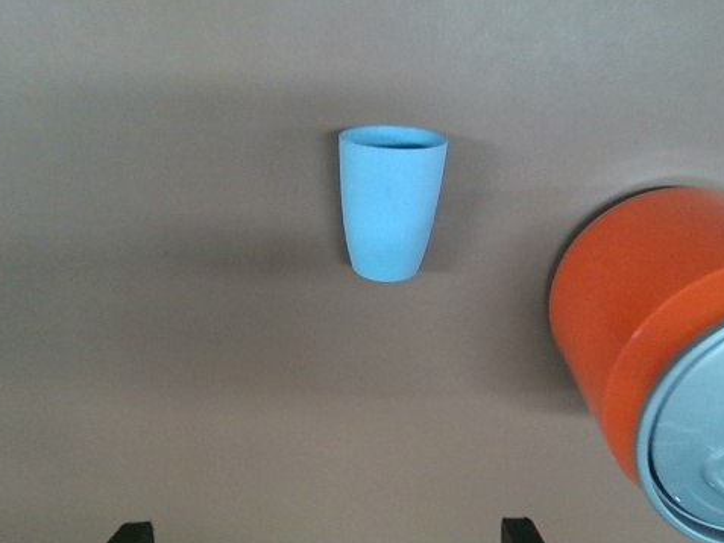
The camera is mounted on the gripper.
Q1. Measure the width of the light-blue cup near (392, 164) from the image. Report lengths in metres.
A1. 0.071 metres

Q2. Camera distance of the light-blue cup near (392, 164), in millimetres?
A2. 406 millimetres

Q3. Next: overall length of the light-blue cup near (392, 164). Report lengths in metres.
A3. 0.120 metres

